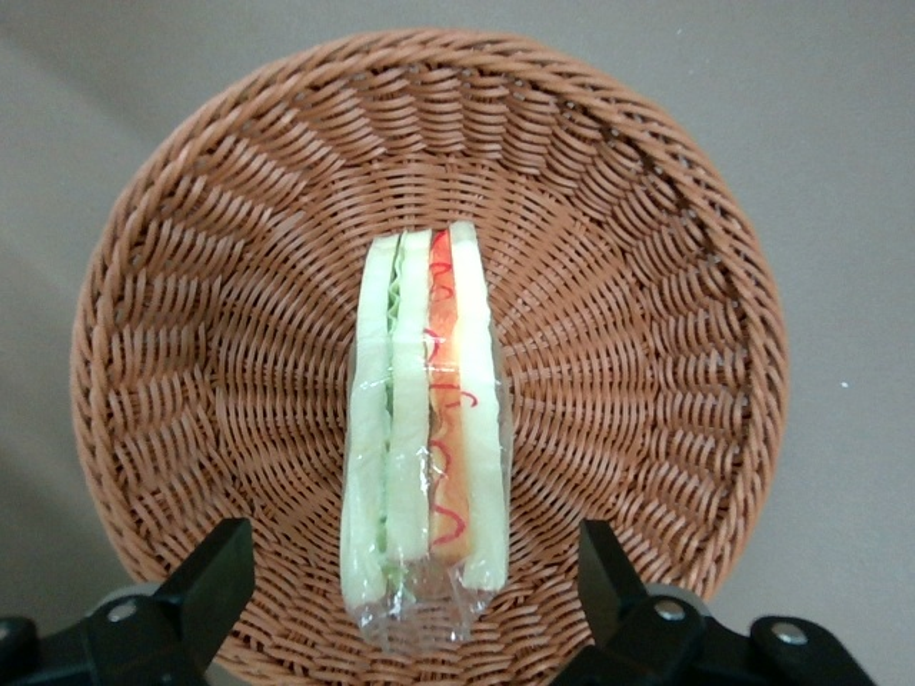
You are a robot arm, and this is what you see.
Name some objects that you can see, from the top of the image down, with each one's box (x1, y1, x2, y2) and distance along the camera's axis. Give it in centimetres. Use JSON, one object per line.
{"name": "brown wicker basket", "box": [71, 30, 786, 685], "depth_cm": 26.5}
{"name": "wrapped sandwich", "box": [340, 222, 512, 650], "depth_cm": 16.2}

